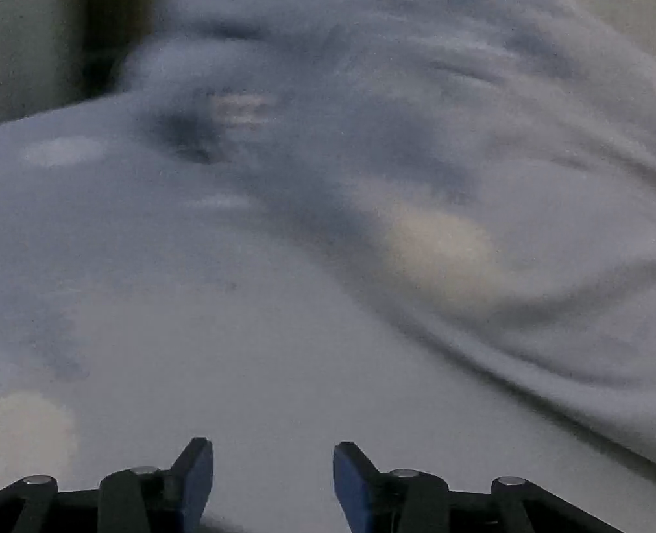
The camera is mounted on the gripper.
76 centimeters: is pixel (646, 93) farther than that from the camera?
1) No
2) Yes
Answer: 1) No
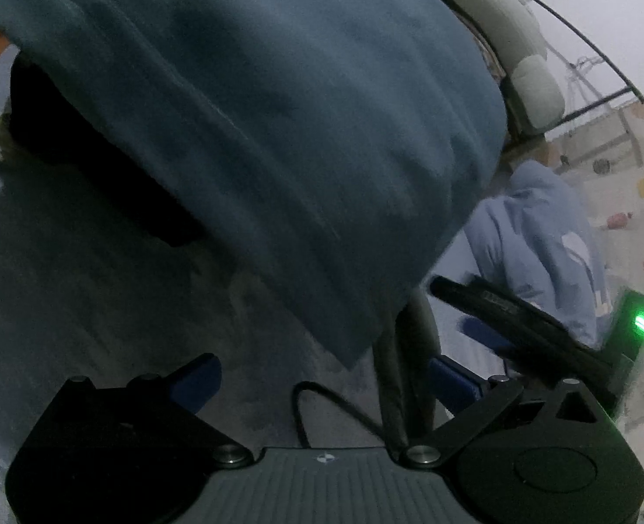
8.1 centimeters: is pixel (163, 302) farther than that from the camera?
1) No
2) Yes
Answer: 2) Yes
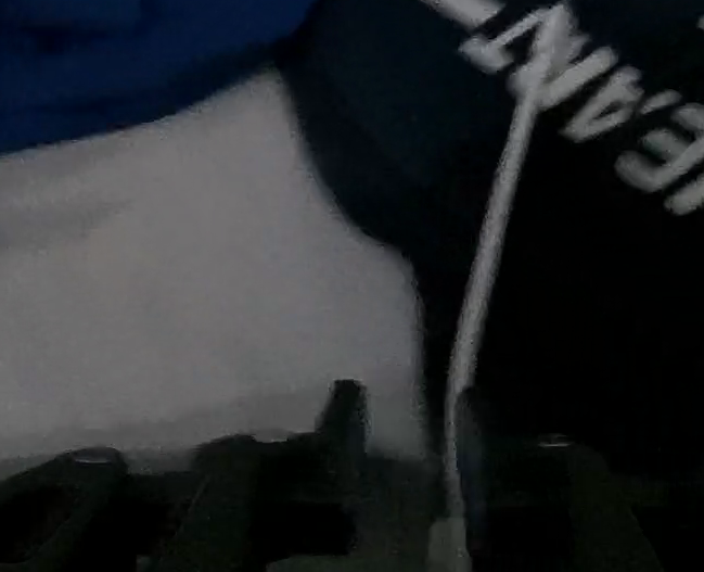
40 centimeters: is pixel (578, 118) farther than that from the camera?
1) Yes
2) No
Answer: 2) No
